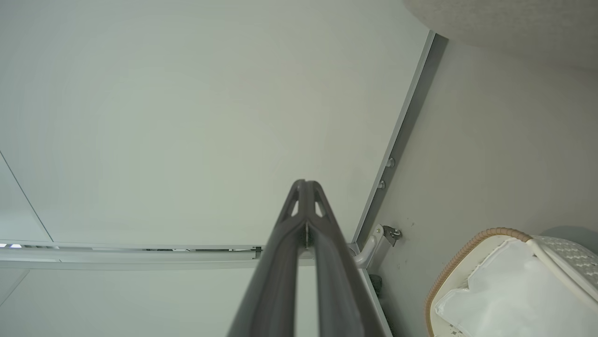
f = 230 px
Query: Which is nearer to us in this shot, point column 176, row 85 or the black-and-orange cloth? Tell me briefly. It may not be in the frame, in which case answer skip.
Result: skip
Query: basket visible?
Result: Yes.
